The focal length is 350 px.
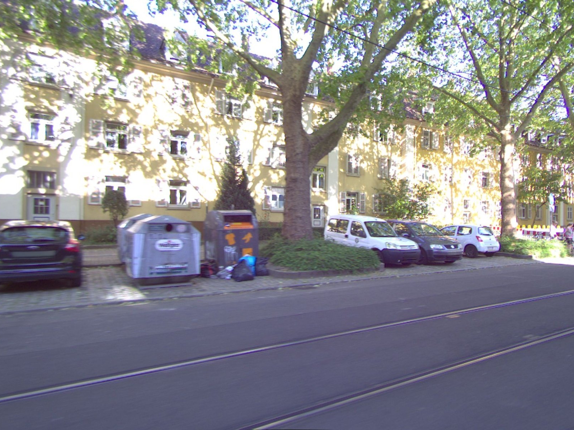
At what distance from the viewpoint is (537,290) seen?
25.3 ft

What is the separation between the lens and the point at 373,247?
12.4m

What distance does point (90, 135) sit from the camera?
63.1 feet

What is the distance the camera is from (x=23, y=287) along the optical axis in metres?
7.70

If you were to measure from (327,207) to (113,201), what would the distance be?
15.1 meters

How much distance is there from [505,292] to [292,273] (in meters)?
5.03

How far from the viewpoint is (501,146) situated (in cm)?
1891

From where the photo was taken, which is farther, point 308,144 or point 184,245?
point 308,144

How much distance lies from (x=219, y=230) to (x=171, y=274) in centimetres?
202

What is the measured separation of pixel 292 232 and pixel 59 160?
46.3ft

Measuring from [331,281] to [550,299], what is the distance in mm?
4808

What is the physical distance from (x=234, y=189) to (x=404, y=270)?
37.7 ft

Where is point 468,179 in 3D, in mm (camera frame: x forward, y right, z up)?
(35230, 18219, 3442)

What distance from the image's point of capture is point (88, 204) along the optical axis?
63.0ft

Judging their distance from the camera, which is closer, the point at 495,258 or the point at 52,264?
the point at 52,264

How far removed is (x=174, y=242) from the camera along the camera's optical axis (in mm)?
8243

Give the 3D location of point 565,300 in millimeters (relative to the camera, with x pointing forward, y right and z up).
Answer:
(6814, 5441, -1608)

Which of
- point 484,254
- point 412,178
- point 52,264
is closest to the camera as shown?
point 52,264

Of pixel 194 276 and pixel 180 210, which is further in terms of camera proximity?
pixel 180 210

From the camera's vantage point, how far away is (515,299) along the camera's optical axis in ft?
22.8

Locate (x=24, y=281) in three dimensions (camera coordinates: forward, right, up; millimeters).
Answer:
(8477, -6229, -1530)

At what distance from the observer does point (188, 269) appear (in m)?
8.40

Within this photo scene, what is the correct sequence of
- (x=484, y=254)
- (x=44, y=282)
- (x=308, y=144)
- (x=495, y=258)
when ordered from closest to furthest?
(x=44, y=282) → (x=308, y=144) → (x=495, y=258) → (x=484, y=254)
